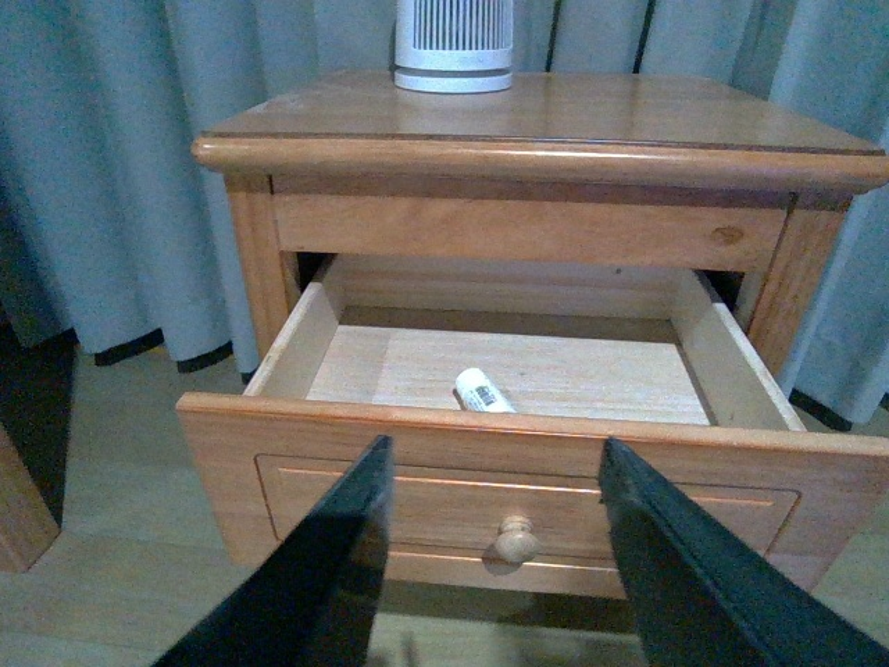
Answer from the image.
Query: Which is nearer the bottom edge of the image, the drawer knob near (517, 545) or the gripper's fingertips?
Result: the drawer knob near (517, 545)
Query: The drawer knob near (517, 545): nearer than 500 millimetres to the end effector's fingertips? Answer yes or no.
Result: yes
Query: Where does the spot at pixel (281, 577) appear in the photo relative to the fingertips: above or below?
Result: below
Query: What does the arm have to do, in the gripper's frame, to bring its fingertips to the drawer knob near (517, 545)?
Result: right 32 millimetres / down 185 millimetres / forward 134 millimetres
